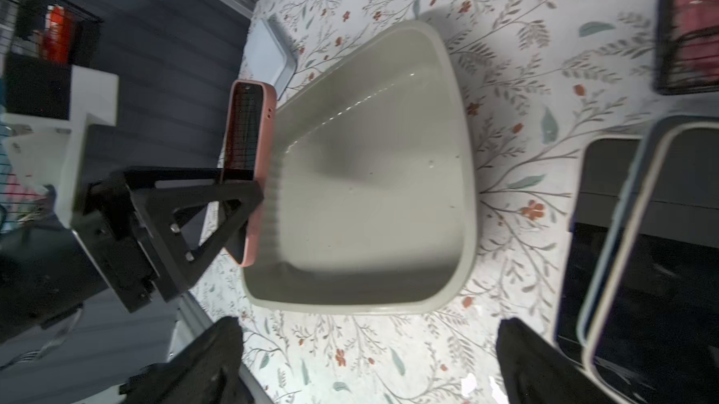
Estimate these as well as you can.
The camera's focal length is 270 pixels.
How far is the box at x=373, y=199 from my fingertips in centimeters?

~24.2 centimetres

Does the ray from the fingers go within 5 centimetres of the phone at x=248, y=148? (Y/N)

N

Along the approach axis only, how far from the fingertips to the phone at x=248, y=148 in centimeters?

~14.7 centimetres

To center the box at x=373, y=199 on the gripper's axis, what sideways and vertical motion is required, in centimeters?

0.1 centimetres left and 8.6 centimetres down

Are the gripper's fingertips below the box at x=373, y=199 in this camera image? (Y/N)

Y

